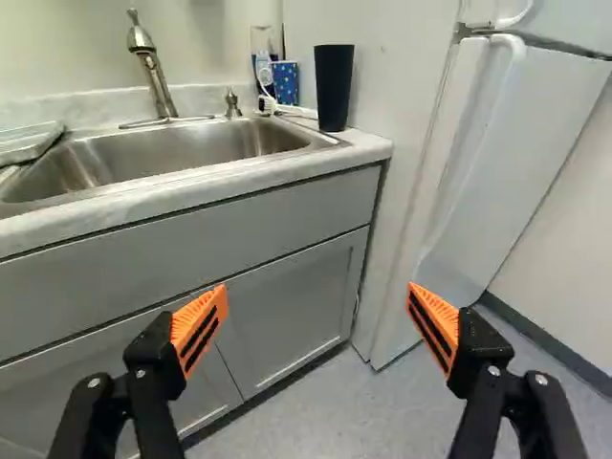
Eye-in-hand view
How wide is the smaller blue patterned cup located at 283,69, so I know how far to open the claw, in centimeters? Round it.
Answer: About 8 centimeters.
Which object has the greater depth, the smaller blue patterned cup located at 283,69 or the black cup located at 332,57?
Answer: The smaller blue patterned cup.
